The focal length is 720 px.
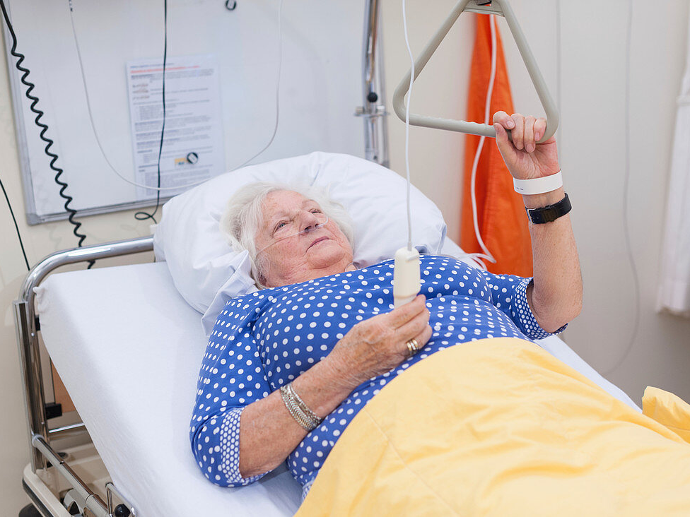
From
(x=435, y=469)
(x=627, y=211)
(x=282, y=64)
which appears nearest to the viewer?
(x=435, y=469)

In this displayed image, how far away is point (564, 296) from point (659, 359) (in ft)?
4.53

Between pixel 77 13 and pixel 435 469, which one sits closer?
pixel 435 469

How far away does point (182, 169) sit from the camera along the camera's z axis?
203 cm

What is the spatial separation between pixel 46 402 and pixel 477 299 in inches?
49.5

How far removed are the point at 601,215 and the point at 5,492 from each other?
2.06 meters

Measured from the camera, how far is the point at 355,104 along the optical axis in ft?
7.47

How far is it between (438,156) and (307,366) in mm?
1324

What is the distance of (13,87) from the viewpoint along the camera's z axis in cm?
177

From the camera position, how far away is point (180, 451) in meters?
1.27

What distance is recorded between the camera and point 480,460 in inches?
39.9

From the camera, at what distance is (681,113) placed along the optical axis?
2.26 metres

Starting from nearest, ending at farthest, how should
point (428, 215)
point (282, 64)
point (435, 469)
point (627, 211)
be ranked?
1. point (435, 469)
2. point (428, 215)
3. point (282, 64)
4. point (627, 211)

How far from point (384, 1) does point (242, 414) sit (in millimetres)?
1493

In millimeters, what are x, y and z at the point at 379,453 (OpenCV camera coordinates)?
(50, 286, 1049)

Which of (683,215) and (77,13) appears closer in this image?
(77,13)

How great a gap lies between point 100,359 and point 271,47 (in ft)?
3.49

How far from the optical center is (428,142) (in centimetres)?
239

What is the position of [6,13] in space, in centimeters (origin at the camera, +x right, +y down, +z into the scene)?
(-81, -59, 171)

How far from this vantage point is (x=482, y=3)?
4.03 ft

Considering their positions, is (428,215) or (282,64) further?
(282,64)

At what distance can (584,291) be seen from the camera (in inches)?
101

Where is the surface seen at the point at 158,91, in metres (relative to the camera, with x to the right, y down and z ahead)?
(-0.50, -0.45, 1.94)
